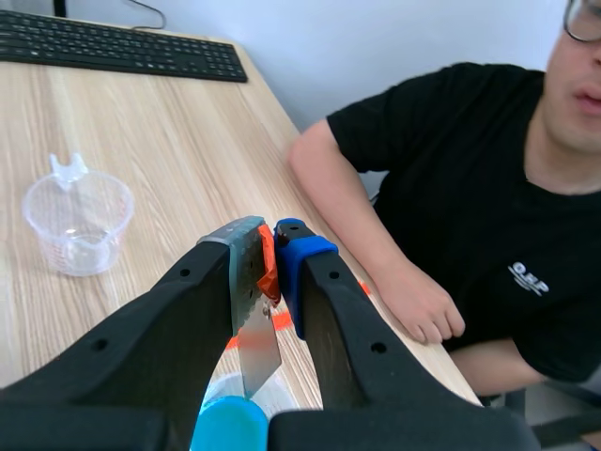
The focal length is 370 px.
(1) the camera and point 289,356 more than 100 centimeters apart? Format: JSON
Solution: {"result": false}
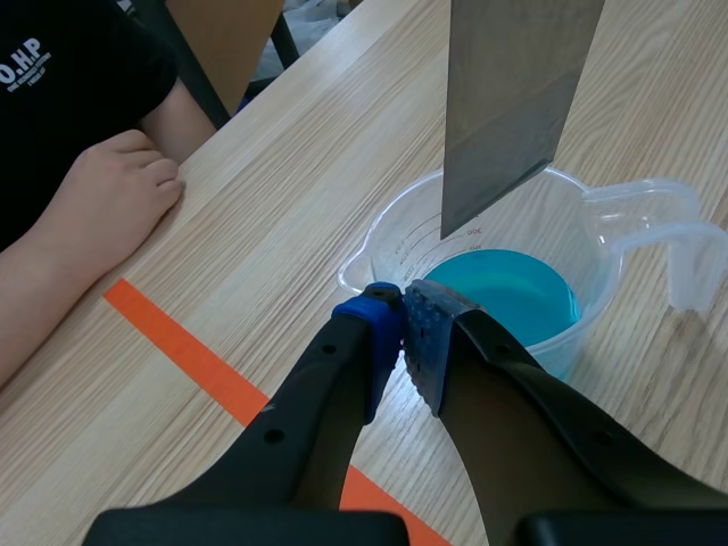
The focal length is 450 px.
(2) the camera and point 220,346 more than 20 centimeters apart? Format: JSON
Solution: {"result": true}
